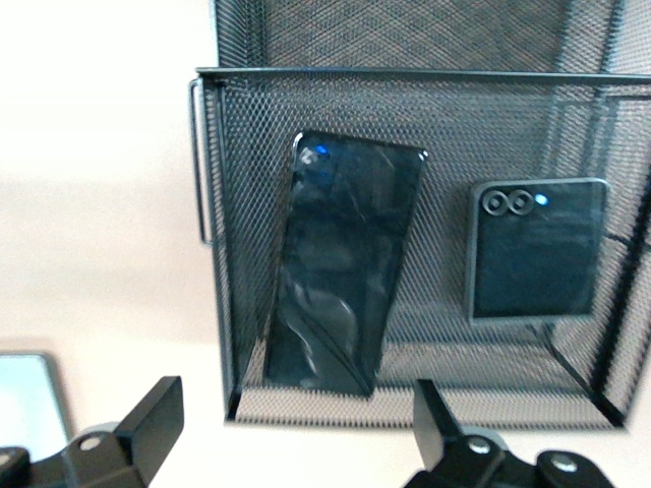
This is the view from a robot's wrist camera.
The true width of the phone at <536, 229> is 7.1 centimeters.
